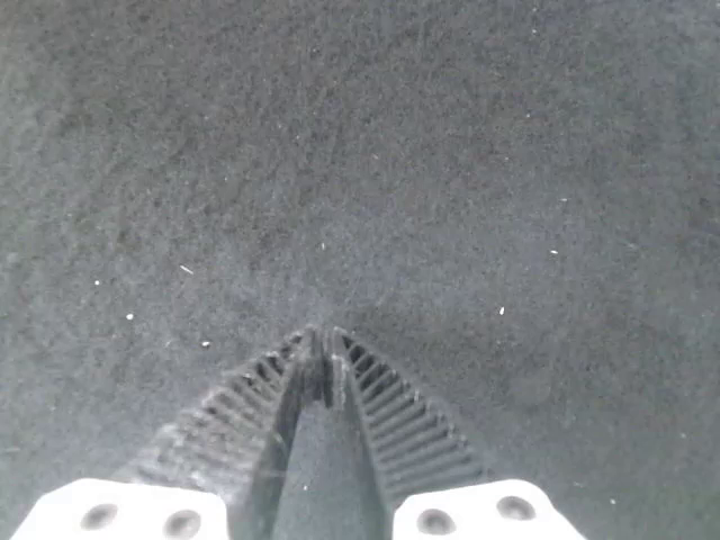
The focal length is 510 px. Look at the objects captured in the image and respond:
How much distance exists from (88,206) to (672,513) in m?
0.178

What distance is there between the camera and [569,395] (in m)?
0.136

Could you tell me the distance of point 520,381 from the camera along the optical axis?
0.448 feet

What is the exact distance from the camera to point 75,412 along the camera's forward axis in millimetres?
141

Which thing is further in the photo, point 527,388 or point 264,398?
point 527,388

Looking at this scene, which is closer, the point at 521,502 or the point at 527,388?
the point at 521,502

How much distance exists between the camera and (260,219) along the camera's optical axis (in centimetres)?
14.4

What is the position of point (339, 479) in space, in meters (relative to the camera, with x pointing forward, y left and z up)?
(0.136, 0.004, -0.058)

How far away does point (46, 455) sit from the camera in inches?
5.55

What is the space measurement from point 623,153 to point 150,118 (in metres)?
0.133

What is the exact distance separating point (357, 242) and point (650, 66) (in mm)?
95

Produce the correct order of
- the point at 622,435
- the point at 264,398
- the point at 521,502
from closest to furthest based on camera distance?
the point at 521,502 → the point at 264,398 → the point at 622,435

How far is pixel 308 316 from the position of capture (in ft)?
0.461

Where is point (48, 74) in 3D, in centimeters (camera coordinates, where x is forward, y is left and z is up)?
(15.1, 9.0, 5.5)

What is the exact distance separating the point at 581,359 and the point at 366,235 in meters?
0.066

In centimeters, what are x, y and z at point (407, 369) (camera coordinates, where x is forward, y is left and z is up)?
(13.8, -1.5, -2.9)

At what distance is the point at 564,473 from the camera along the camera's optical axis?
134 mm

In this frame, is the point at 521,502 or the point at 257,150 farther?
the point at 257,150

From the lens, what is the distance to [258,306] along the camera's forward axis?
0.142 m

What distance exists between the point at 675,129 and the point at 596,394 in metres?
0.075

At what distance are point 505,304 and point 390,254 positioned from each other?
0.111 feet

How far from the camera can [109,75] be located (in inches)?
5.89

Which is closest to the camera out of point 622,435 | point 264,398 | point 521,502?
point 521,502
